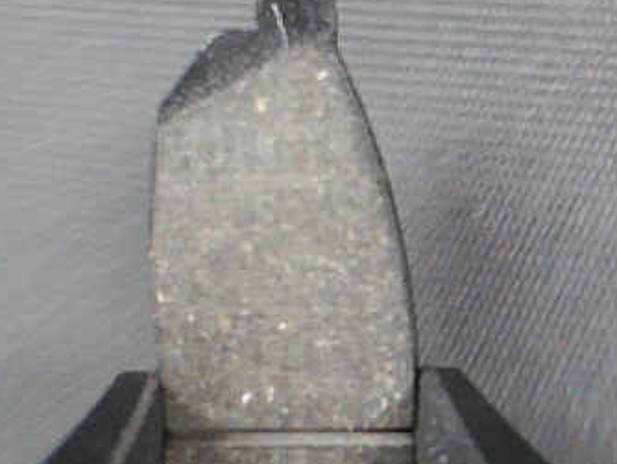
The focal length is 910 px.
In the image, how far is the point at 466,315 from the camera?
0.165m

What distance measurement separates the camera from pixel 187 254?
115 millimetres

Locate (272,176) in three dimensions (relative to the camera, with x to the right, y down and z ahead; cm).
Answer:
(-0.4, -0.7, 11.5)

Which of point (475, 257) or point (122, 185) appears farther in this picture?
point (122, 185)

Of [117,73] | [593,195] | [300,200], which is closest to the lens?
[300,200]

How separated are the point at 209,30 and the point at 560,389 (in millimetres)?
94

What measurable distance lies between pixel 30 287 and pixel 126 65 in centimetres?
5.2

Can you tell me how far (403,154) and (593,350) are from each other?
0.155 ft

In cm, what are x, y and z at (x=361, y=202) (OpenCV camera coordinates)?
(0.7, -0.4, 11.6)

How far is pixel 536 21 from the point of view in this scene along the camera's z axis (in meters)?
0.159

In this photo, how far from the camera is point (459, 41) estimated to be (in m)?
0.163

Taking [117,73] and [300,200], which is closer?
[300,200]

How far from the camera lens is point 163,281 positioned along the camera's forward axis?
11.6 centimetres

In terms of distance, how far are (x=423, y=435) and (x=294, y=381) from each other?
1.7 cm

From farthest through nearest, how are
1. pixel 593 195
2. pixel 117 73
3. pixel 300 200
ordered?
pixel 117 73
pixel 593 195
pixel 300 200

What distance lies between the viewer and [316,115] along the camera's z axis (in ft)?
0.377

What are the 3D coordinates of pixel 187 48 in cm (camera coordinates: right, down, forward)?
(-2.4, -3.6, 18.1)

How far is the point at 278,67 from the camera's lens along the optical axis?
0.115m

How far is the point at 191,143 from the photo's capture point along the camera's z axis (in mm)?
114

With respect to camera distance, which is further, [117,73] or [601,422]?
[117,73]

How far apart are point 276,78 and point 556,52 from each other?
0.065 metres

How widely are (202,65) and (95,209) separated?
0.078 metres

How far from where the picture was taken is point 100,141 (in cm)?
18.8
